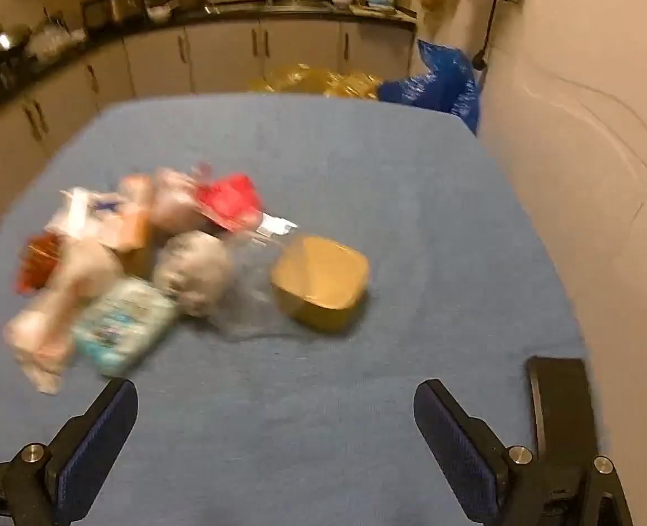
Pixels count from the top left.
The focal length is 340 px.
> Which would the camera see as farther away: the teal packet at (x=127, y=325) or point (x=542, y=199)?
Point (x=542, y=199).
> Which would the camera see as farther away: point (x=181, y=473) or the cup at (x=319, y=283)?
The cup at (x=319, y=283).
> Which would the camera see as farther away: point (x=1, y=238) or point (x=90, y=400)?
Point (x=1, y=238).
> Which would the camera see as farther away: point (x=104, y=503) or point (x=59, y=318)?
Point (x=59, y=318).
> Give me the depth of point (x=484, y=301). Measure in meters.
It's about 0.307 meters away.
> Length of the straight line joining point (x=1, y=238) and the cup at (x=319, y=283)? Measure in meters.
Straight line: 0.421 meters.
